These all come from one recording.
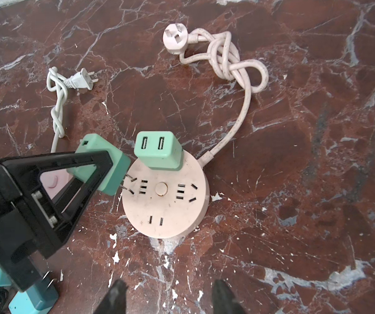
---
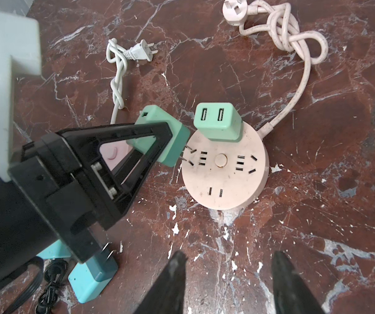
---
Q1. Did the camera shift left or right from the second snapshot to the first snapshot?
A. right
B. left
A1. A. right

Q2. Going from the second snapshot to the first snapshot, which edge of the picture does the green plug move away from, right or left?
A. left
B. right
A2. B. right

